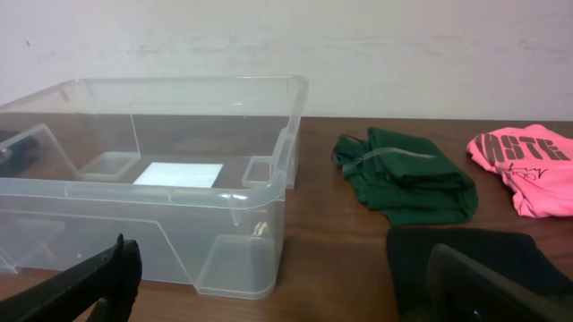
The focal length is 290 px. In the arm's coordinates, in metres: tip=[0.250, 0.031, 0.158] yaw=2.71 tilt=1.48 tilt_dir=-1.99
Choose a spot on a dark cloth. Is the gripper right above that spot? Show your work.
Dark cloth: pixel (408, 182)
Going straight down, the gripper lands: below the picture
Gap right in the picture: about 0.131 m
Gap up in the picture: about 0.215 m
Picture right, in the arm's axes = (cos(yaw), sin(yaw)) = (cos(2.71), sin(2.71)) = (-0.908, 0.418)
Picture up, in the arm's axes = (-sin(yaw), cos(yaw)) = (-0.418, -0.908)
Move = gap right * picture right + gap up * picture up = 0.131 * (-0.908, 0.418) + 0.215 * (-0.418, -0.908) = (-0.209, -0.140) m
New position = tip + move = (0.250, 0.031) + (-0.209, -0.140) = (0.041, -0.109) m
Distance to move = sqrt((-0.209)^2 + (-0.140)^2) = 0.252 m
Lined up (within 0.02 m)? 0.252 >= 0.02, so no
